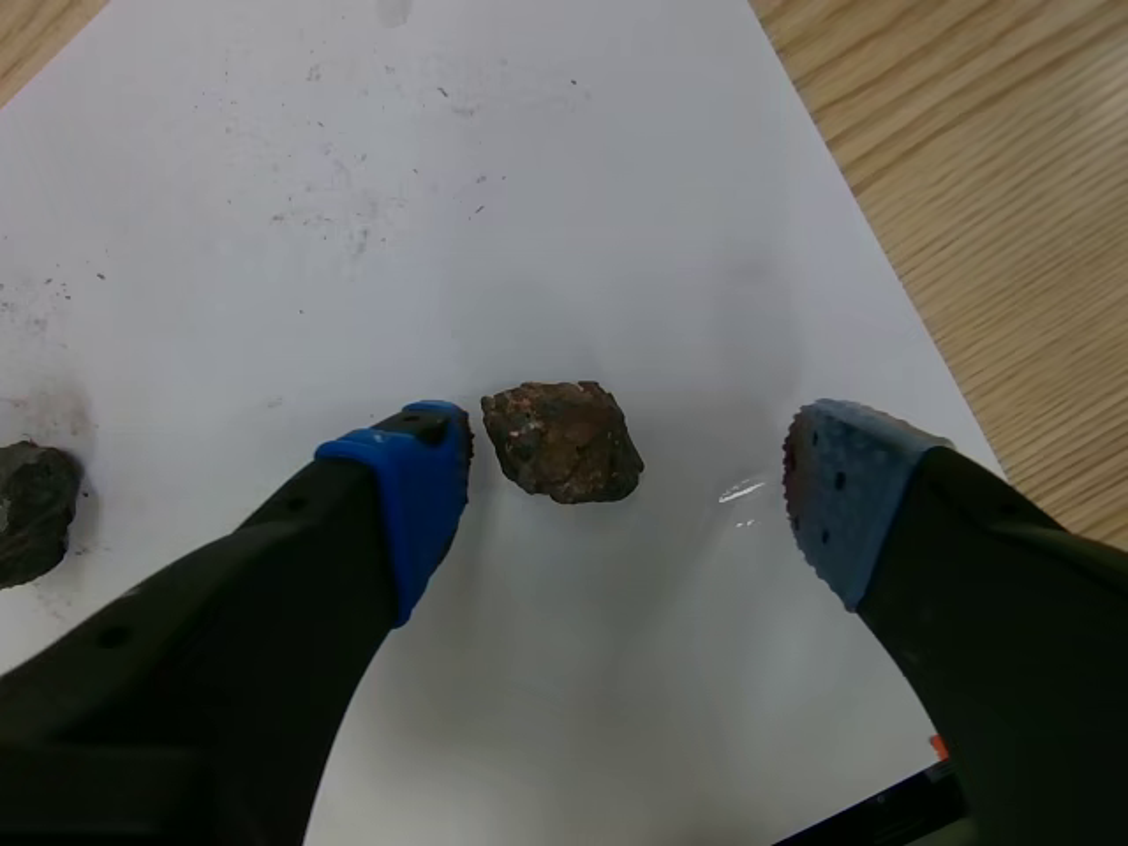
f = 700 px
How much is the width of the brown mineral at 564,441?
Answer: 0.9 inches
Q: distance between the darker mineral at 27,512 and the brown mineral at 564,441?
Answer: About 3.7 inches, straight-line.
